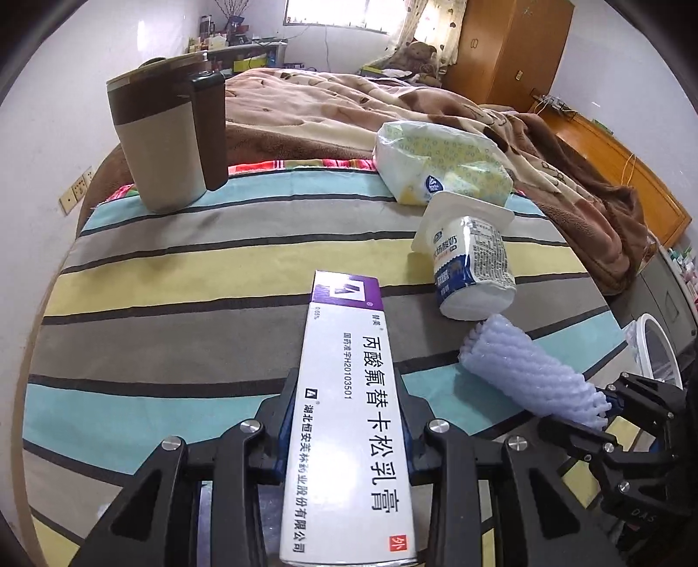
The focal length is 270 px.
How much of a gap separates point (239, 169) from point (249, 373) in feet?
0.707

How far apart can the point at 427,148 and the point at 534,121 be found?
3.383ft

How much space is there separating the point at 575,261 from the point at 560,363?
0.768 ft

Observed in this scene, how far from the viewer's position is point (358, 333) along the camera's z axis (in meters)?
0.113

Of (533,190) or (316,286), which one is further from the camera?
(533,190)

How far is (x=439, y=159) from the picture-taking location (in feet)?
0.715

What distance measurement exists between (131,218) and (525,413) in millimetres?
345

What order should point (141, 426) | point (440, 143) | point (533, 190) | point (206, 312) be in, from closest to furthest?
1. point (141, 426)
2. point (206, 312)
3. point (440, 143)
4. point (533, 190)

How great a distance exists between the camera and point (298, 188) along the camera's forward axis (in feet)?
0.729

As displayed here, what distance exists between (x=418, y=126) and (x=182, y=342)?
259 mm

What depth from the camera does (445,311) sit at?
6.03 inches

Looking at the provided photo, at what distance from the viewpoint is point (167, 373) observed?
0.116m

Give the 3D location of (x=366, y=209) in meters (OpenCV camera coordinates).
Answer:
(0.017, -0.082, 0.216)

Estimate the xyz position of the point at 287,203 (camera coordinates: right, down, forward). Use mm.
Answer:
(-49, -85, 206)

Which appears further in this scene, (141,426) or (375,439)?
(141,426)

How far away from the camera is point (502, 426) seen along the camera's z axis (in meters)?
0.125

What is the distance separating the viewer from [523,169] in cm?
52.0

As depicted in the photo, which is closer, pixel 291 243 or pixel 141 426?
pixel 141 426

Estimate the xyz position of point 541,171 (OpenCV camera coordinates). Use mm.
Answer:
(590, -410, 577)

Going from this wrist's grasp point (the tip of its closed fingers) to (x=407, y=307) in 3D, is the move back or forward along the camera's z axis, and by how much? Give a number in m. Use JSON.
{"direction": "forward", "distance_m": 0.033}

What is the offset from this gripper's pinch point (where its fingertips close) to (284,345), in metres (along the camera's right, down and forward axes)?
(-0.032, -0.014, 0.007)

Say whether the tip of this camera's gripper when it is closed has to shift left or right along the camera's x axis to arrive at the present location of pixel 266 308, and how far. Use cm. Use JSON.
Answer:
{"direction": "left", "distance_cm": 4.5}

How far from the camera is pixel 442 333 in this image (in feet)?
0.511

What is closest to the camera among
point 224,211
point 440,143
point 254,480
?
point 254,480

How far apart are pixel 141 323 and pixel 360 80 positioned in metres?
1.163

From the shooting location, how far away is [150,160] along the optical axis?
137 millimetres

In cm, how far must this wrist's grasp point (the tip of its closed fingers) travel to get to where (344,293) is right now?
4.2
